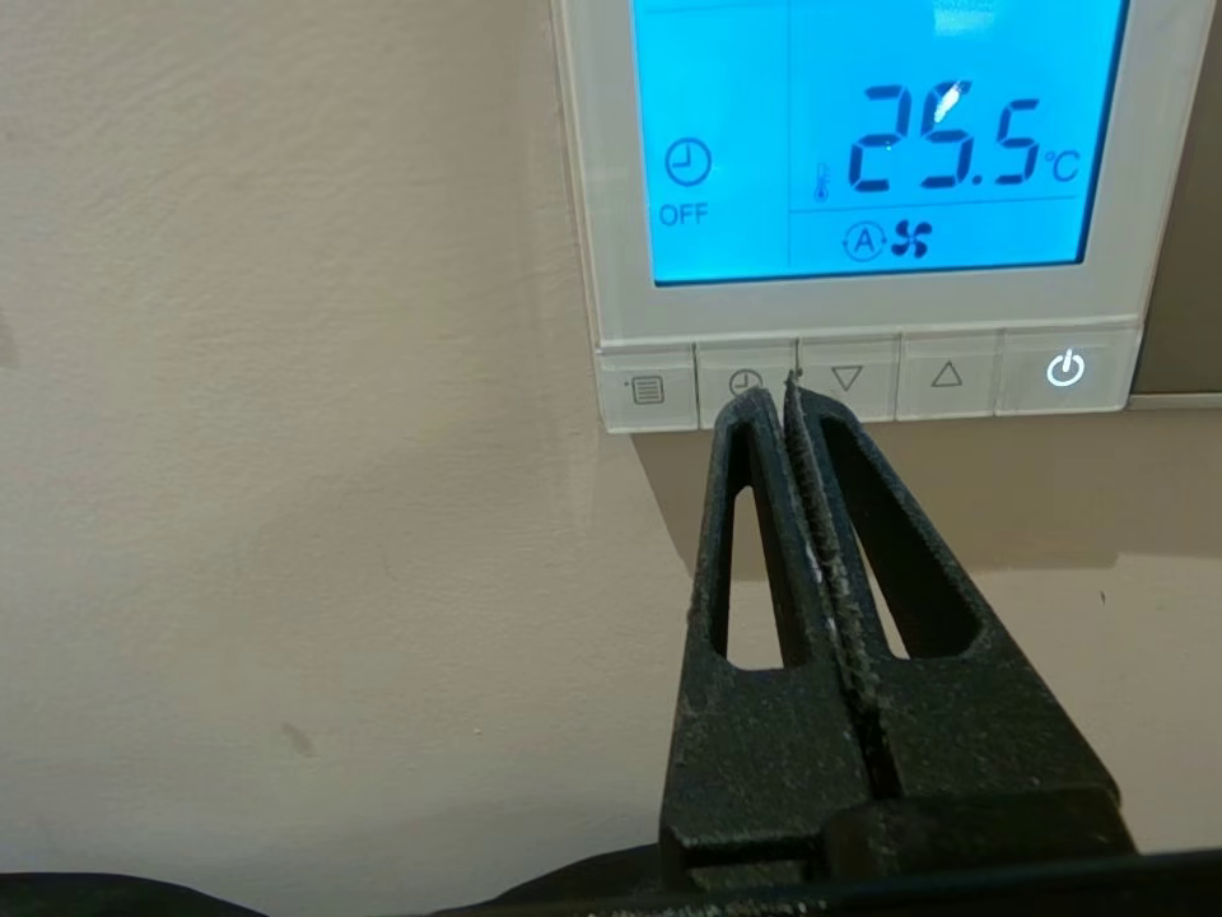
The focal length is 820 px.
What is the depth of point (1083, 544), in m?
0.16
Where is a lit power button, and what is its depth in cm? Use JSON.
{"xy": [1064, 368], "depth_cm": 12.4}
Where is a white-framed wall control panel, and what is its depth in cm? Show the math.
Pixel: (871, 313)
Opposite edges: (583, 216), (1165, 216)
Size in pixels = 1165 − 583 = 582 px
Physical size ≈ 8.1 cm
Depth = focal length × physical size / size in pixels = 820 × 8.1 / 582 = 11.4 cm
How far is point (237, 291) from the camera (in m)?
0.14
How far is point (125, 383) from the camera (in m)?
0.15
